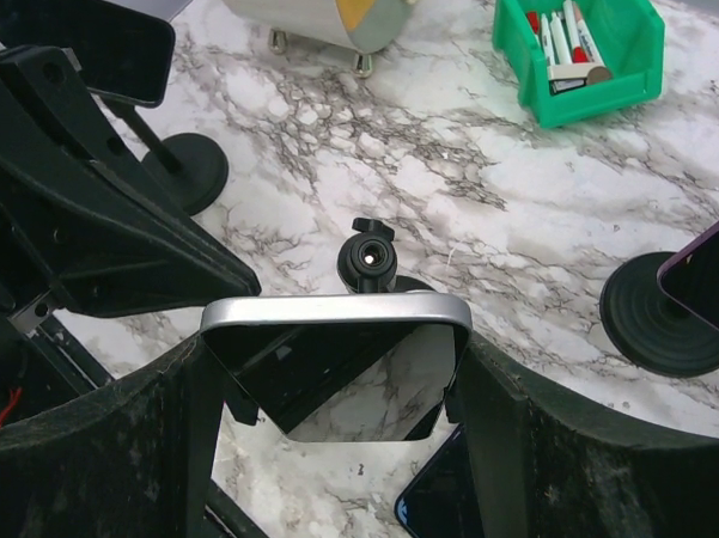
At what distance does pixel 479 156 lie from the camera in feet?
1.649

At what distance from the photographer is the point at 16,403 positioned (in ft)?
1.546

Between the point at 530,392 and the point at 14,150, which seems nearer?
the point at 530,392

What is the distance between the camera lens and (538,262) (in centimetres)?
44.7

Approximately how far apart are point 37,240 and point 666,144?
539 mm

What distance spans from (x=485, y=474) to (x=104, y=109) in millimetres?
678

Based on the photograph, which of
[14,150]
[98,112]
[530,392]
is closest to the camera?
[530,392]

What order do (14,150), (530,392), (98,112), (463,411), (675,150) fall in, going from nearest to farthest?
(530,392) → (463,411) → (14,150) → (98,112) → (675,150)

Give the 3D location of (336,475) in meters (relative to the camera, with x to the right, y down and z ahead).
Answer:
(-0.020, 0.180, 0.403)

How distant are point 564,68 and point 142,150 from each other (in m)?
0.494

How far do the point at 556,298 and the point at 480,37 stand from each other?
33.5cm

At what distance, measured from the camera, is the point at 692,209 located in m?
0.443

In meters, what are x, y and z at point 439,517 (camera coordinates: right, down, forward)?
(0.064, 0.198, 0.368)

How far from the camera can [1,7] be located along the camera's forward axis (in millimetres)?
330

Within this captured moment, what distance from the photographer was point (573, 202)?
1.526ft

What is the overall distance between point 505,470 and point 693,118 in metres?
0.531

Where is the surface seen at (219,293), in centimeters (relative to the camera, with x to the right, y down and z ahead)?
(-5.7, 1.0, 19.0)

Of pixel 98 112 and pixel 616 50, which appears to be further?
pixel 616 50

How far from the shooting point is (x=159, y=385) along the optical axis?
0.316 feet

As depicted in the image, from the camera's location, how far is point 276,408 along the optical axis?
15.5cm

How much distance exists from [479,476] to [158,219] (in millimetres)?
148

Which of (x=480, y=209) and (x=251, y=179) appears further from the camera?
(x=251, y=179)

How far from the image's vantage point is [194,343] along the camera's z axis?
12.5 centimetres
